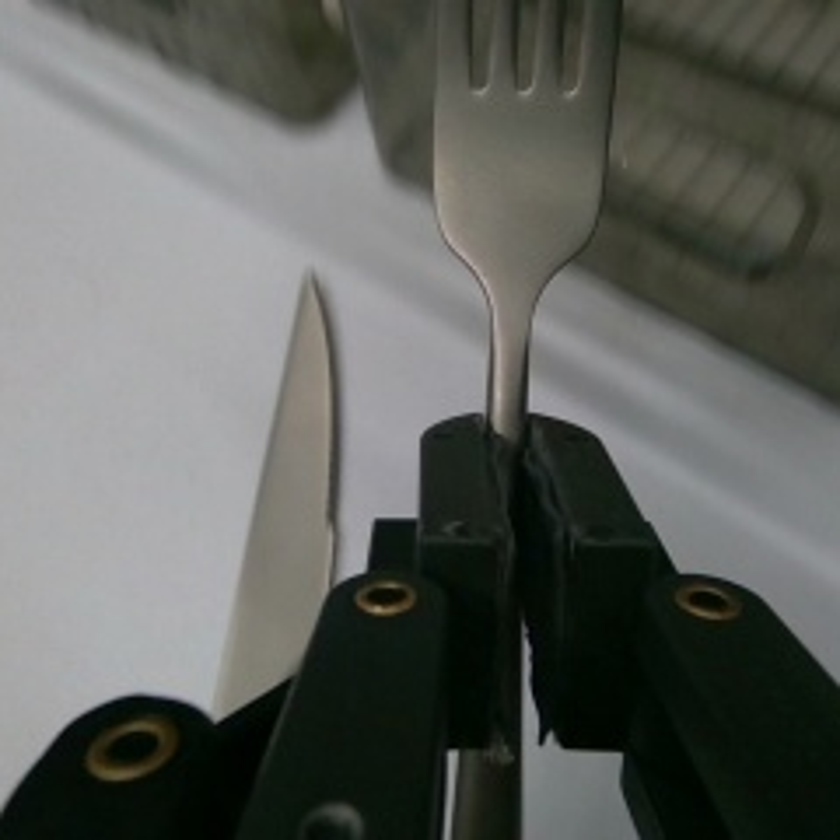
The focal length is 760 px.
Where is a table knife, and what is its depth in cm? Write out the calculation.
Pixel: (288, 509)
Endpoints: (256, 492), (338, 509)
Apparent size = sqrt((338 - 256)**2 + (509 - 492)**2) = 84 px
Actual size ~ 2.1 cm
Depth = focal length * actual size / apparent size = 760 * 2.1 / 84 = 19.0 cm
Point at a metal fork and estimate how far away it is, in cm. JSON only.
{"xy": [523, 159], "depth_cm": 9.8}
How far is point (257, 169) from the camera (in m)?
0.23
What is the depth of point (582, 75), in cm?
9.5
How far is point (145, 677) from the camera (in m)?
0.17
